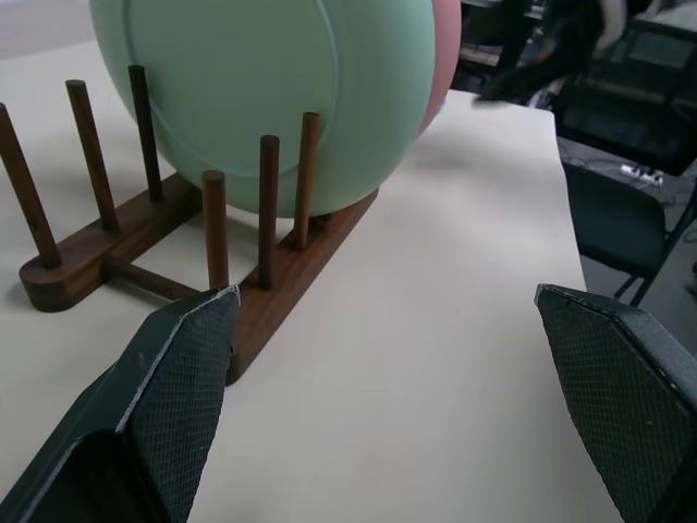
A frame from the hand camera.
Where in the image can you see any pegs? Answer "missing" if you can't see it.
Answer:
x=268, y=207
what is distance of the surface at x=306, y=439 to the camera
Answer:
Approximately 17.2 cm.
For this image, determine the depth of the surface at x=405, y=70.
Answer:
Approximately 18.1 cm.
